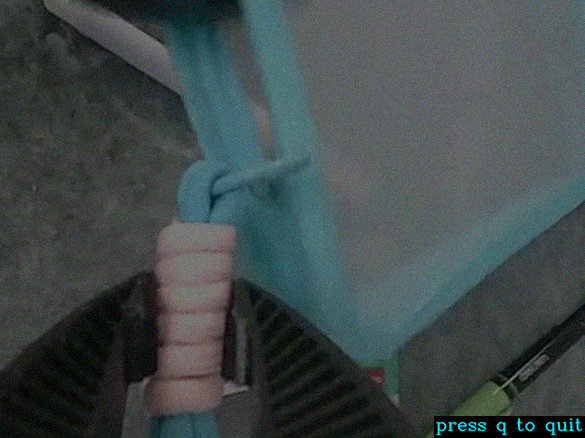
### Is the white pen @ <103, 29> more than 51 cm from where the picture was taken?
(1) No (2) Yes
(1)

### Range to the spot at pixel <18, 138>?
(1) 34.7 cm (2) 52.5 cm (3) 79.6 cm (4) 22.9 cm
(4)

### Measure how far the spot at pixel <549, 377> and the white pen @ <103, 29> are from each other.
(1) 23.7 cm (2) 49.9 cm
(1)

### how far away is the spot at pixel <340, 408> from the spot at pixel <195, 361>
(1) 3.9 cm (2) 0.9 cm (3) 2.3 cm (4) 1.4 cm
(1)

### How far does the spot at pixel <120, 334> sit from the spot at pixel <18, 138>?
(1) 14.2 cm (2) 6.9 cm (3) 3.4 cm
(1)

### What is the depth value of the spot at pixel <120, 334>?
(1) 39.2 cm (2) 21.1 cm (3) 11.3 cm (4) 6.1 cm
(3)

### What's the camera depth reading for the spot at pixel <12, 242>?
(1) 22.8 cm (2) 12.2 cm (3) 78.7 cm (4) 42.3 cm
(1)

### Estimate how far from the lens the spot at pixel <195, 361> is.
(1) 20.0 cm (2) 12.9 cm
(2)

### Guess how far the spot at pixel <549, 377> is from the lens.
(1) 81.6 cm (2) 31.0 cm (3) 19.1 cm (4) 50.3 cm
(2)

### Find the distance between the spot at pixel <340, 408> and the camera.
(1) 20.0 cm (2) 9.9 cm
(2)

